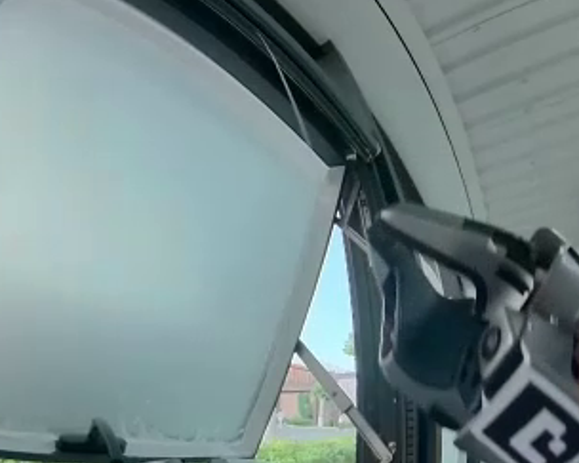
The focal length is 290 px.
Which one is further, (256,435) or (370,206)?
(370,206)

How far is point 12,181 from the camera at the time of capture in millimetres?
279

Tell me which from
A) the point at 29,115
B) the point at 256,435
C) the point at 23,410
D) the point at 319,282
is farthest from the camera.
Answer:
the point at 319,282

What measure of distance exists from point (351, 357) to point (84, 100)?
0.670 metres

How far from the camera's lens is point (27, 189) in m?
0.295

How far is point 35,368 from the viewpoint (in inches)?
10.30

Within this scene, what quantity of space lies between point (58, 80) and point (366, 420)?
77.2 cm

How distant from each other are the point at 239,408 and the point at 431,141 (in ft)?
5.609

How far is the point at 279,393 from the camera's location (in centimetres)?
58.5

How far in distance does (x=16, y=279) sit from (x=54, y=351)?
0.121m

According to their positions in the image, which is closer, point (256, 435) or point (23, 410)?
point (23, 410)

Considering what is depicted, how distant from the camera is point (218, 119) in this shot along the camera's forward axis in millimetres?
561

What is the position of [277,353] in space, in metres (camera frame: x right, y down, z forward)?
(-0.018, 0.273, 0.625)

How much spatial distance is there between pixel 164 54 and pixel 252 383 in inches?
27.00

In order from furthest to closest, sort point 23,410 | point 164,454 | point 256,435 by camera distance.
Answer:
point 256,435 → point 164,454 → point 23,410

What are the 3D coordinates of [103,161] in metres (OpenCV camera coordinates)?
(-0.266, -0.123, 0.385)

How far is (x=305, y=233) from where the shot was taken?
735mm

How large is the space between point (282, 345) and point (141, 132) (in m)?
0.520

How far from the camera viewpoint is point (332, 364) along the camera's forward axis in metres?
0.589

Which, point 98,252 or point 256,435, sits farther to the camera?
point 256,435

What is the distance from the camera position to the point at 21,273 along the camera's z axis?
27.4cm

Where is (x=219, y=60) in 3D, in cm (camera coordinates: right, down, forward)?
(-11.4, -34.3, 55.5)

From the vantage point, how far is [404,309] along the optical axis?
0.597 feet
